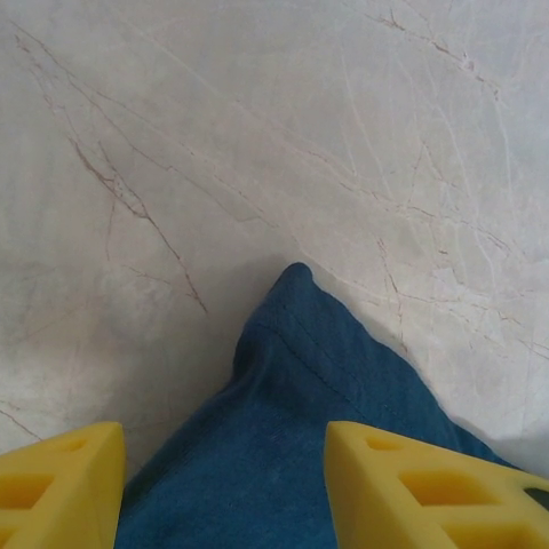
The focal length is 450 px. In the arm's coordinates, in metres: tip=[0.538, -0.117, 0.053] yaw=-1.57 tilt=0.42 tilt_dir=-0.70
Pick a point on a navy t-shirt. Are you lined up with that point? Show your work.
Navy t-shirt: at (296, 378)
Spot straight below the gripper: (208, 417)
Error right in the picture ~ 0.022 m
Error up in the picture ~ 0.008 m
Picture right, in the arm's axes = (cos(yaw), sin(yaw)) = (cos(-1.57), sin(-1.57)) = (0.001, -1.000)
Picture up, in the arm's axes = (-sin(yaw), cos(yaw)) = (1.000, 0.001)
Move = error right * picture right + error up * picture up = 0.022 * (0.001, -1.000) + 0.008 * (1.000, 0.001) = (0.008, -0.022) m
Goal = tip + move = (0.538, -0.117) + (0.008, -0.022) = (0.546, -0.139) m
Length of the move = sqrt(0.008**2 + (-0.022)**2) = 0.023 m
Lined up (within 0.02 m)? 0.023 >= 0.02, so no
